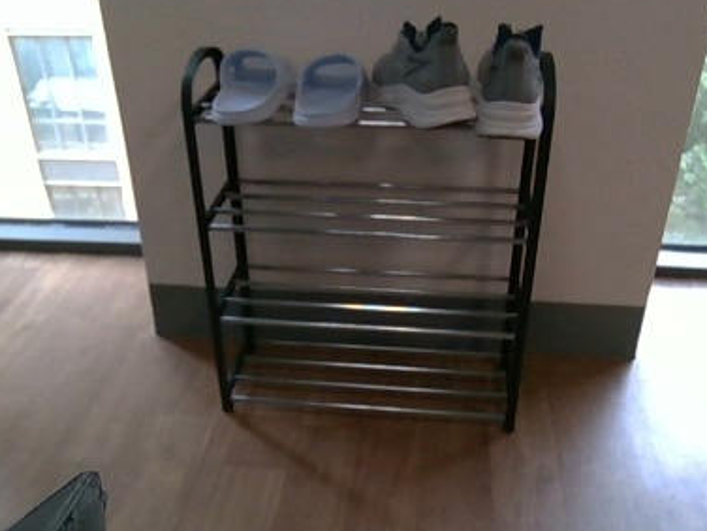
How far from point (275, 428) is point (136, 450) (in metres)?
0.220

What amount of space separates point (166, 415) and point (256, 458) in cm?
19.6

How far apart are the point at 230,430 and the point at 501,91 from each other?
2.160 ft

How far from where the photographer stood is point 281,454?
1.140 metres

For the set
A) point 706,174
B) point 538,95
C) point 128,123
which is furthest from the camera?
point 706,174

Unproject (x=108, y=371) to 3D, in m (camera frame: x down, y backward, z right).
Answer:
(0.193, -1.346, -0.445)

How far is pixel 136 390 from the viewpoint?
1291 millimetres

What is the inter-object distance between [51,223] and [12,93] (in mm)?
317

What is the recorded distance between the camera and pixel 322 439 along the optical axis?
3.843ft

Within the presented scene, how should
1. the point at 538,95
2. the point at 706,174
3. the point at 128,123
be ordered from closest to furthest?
the point at 538,95 < the point at 128,123 < the point at 706,174

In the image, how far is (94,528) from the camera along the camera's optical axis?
92 millimetres

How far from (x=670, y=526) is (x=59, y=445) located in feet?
3.045

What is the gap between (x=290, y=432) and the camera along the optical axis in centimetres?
118.6

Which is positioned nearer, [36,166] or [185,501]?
[185,501]

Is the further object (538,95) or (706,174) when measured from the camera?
(706,174)

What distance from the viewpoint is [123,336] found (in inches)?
56.98

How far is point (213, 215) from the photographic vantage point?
127.8 centimetres

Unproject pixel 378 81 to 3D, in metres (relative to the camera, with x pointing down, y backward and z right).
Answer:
(-0.249, -1.051, 0.035)

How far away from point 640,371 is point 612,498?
34.1 centimetres

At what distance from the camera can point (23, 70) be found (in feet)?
5.772

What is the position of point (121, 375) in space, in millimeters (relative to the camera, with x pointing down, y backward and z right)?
(198, -1333, -417)

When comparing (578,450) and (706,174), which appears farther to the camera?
(706,174)

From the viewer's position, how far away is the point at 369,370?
1.322m
